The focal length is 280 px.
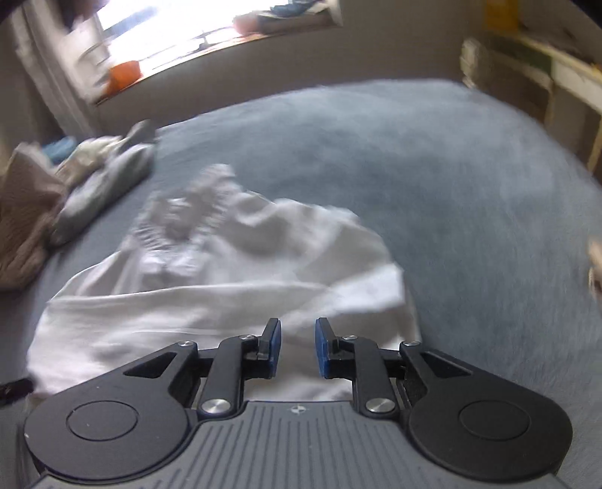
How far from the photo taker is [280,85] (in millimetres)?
1146

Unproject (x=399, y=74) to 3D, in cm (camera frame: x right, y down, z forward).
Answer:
(46.7, -85.0, 104.3)

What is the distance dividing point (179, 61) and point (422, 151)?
1351 millimetres

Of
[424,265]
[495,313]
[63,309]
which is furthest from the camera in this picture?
[63,309]

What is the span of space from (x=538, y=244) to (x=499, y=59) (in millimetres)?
1222

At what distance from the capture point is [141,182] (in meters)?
0.471

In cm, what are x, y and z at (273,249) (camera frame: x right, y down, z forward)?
(-2.5, -0.8, 28.2)

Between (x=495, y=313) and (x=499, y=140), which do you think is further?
(x=499, y=140)

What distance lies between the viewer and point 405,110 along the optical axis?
0.444 meters

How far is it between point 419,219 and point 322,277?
4.92 inches

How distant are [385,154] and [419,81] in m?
0.398

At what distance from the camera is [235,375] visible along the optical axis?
0.228 ft

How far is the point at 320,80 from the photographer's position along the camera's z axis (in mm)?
1117

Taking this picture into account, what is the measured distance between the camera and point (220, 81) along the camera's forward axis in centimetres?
113.2

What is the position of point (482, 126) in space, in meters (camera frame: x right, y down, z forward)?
(0.327, -0.233, 0.382)

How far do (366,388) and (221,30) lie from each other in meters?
2.160

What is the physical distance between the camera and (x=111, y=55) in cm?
133.3

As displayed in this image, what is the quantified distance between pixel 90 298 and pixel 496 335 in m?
0.423

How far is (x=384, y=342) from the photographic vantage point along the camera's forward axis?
18.4 centimetres

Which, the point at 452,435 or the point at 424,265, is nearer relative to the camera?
the point at 452,435

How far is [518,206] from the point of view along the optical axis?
0.256m

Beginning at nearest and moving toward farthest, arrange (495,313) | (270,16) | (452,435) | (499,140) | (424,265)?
(452,435), (495,313), (424,265), (499,140), (270,16)

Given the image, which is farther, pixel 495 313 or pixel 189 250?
pixel 189 250
